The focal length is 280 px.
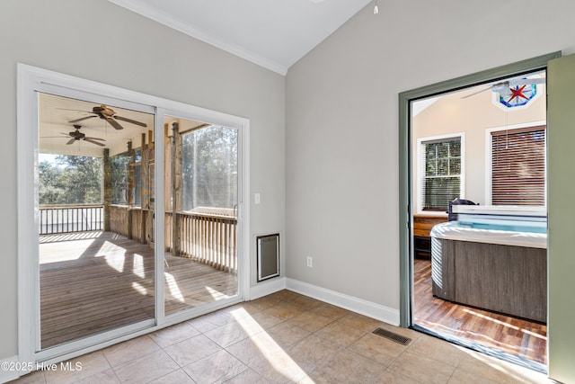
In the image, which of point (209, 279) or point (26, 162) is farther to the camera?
point (209, 279)

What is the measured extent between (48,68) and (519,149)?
6.23 metres

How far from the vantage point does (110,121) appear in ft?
8.34

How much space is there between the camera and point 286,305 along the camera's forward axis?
3.32 meters

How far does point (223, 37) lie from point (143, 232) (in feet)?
7.29

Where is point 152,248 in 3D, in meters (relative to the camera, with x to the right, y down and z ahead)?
(-1.31, 0.55, 2.76)

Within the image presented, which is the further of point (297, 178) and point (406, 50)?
point (297, 178)

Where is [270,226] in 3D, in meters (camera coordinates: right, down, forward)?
(-0.22, 0.45, 3.76)

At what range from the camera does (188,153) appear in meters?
3.01

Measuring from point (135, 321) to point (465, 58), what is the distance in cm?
374

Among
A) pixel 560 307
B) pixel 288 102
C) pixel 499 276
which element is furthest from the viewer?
pixel 288 102

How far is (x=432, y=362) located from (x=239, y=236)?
225 centimetres

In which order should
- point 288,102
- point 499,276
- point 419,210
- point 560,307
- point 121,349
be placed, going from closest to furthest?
1. point 560,307
2. point 121,349
3. point 499,276
4. point 288,102
5. point 419,210

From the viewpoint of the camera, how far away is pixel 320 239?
11.5 feet

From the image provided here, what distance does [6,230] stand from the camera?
200 cm

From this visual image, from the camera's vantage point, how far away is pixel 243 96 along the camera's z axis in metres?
3.45

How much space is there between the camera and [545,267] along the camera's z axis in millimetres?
2789

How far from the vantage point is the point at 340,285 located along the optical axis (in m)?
3.30

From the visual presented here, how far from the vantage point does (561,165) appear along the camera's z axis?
6.31 feet

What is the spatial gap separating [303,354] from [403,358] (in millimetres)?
790

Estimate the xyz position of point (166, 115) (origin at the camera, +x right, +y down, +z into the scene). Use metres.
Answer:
(-1.20, -0.76, 2.83)

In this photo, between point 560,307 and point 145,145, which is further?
point 145,145

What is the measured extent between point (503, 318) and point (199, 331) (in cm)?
308
